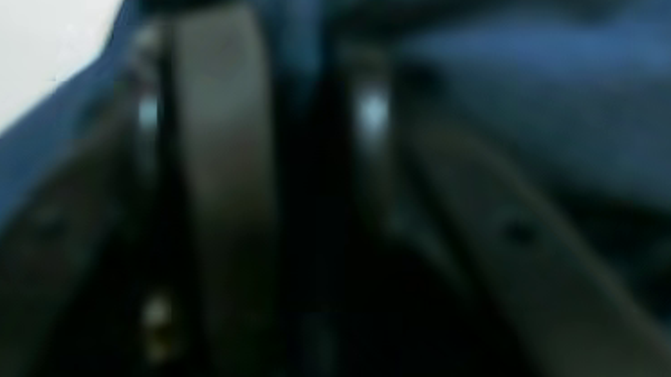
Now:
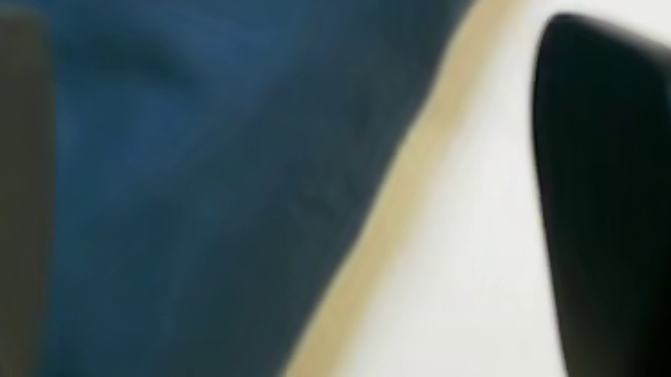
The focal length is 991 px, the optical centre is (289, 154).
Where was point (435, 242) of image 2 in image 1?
out of view
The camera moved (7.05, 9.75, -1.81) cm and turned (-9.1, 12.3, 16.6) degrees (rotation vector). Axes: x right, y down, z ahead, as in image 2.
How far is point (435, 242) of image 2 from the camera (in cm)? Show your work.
In image 1: out of view, so can't triangulate
Estimated depth ≈ 22.0 cm
